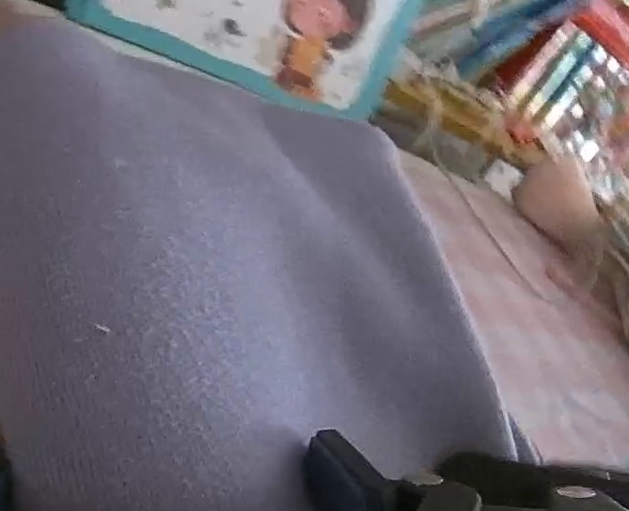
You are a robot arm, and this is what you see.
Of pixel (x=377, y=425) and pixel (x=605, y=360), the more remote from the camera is pixel (x=605, y=360).
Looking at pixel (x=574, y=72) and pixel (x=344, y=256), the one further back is pixel (x=574, y=72).
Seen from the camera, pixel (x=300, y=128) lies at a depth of 0.238 m.
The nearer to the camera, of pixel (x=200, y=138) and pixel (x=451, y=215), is pixel (x=200, y=138).
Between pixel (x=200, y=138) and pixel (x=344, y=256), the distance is 0.054 m.
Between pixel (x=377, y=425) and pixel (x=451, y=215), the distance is 0.368 m.
